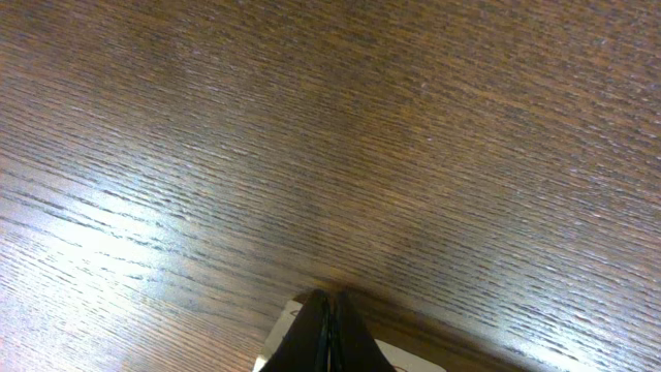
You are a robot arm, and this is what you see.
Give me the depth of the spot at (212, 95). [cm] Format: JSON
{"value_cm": 11.1}
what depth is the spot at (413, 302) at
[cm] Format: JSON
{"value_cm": 11.1}
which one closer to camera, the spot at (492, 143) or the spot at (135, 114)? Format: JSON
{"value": "spot at (492, 143)"}
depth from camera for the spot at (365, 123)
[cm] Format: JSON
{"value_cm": 10.2}
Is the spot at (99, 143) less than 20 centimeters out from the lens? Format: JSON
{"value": true}
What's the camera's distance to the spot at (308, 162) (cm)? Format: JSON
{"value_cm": 10.9}
